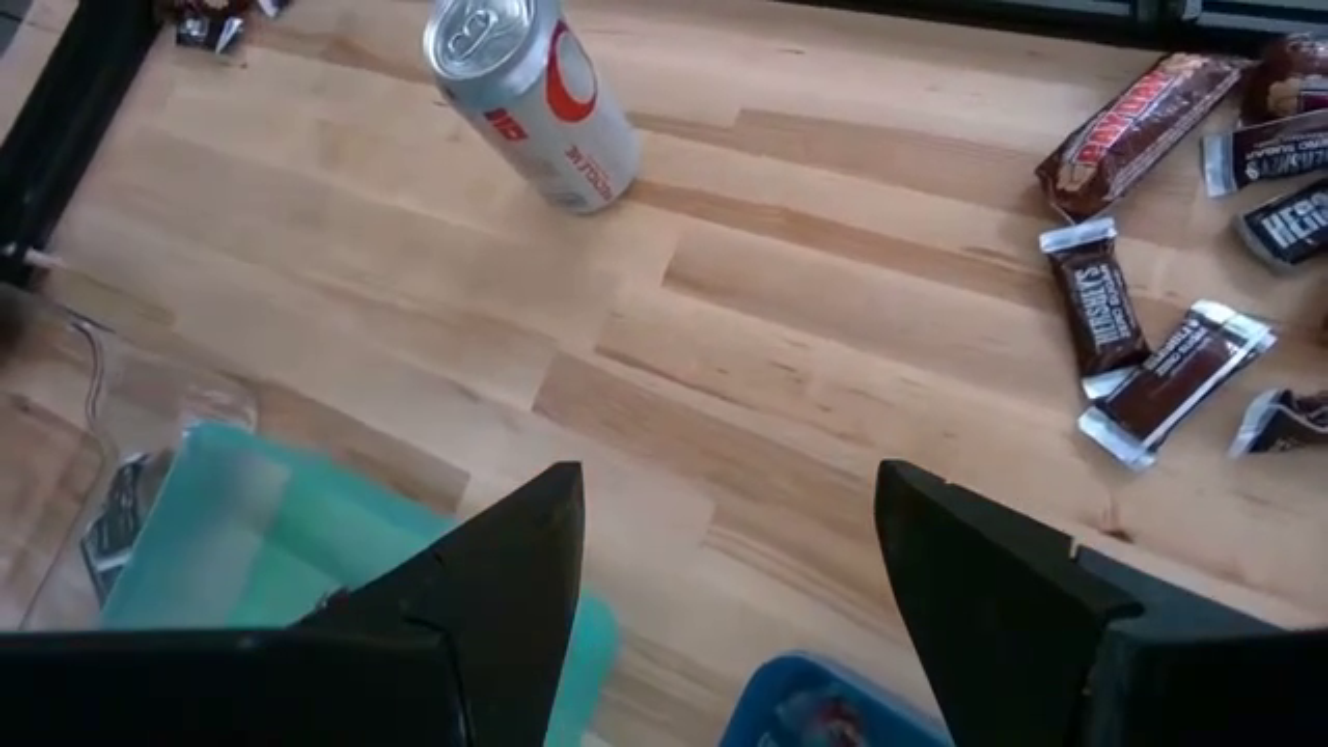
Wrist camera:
From the viewpoint of this photo, the black frame rail at pixel (104, 44) is 55.6 centimetres away.
Side to side, the width of the maroon-brown candy bar at pixel (1123, 142) is about 3.3 centimetres.
The maroon-brown candy bar at pixel (1123, 142) lies at roughly 29.5 centimetres from the camera.
